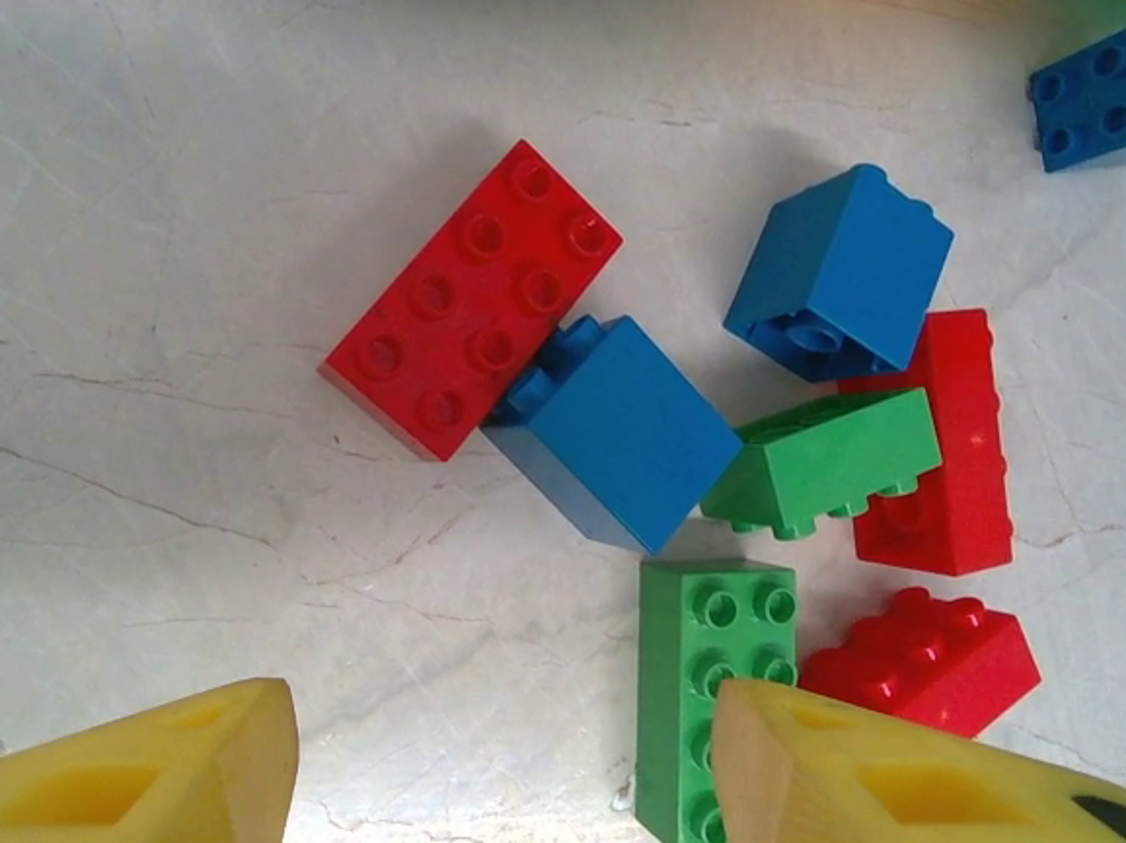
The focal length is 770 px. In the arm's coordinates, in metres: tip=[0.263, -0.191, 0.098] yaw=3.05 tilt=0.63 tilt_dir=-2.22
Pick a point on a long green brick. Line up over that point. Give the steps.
Long green brick: pixel (811, 460)
Going straight down, the gripper lands at: (372, 617)
Offset right in the image ≈ 0.089 m
Offset up in the image ≈ 0.033 m
Image right, in the arm's axes = (cos(yaw), sin(yaw)) = (cos(3.05), sin(3.05)) = (-0.996, 0.091)
Image up, in the arm's axes = (-sin(yaw), cos(yaw)) = (-0.091, -0.996)
Move = offset right * image right + offset up * image up = 0.089 * (-0.996, 0.091) + 0.033 * (-0.091, -0.996) = (-0.092, -0.025) m
Goal = tip + move = (0.263, -0.191) + (-0.092, -0.025) = (0.171, -0.216) m
Length of the move = sqrt((-0.092)^2 + (-0.025)^2) = 0.095 m
Lined up to begin with (within 0.02 m)? 0.095 >= 0.02, so no
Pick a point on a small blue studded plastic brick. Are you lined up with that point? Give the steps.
Small blue studded plastic brick: pixel (836, 289)
Going straight down, the gripper lands at: (372, 617)
Offset right in the image ≈ 0.097 m
Offset up in the image ≈ 0.072 m
Image right, in the arm's axes = (cos(yaw), sin(yaw)) = (cos(3.05), sin(3.05)) = (-0.996, 0.091)
Image up, in the arm's axes = (-sin(yaw), cos(yaw)) = (-0.091, -0.996)
Move = offset right * image right + offset up * image up = 0.097 * (-0.996, 0.091) + 0.072 * (-0.091, -0.996) = (-0.103, -0.063) m
Goal = tip + move = (0.263, -0.191) + (-0.103, -0.063) = (0.160, -0.254) m
Length of the move = sqrt((-0.103)^2 + (-0.063)^2) = 0.121 m
Lined up (within 0.02 m)? 0.121 >= 0.02, so no
